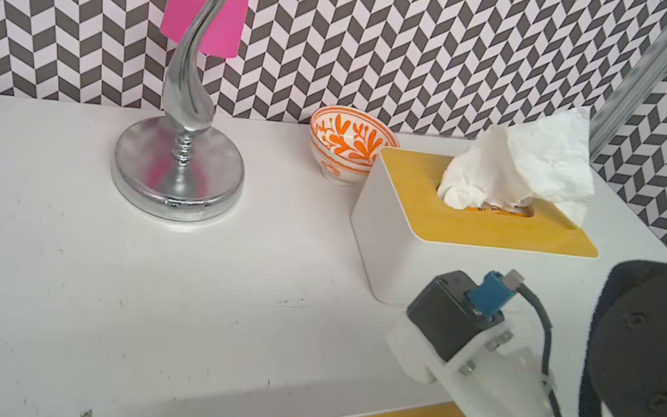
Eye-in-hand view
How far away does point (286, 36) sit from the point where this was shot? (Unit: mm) It's about 606 mm away.
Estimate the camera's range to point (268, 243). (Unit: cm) It's about 50.8 cm away.
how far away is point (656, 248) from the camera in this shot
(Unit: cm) 78.8 cm or so.
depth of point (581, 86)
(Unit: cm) Looks like 85.3 cm.
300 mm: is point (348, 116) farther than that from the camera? yes
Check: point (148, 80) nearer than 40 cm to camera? no
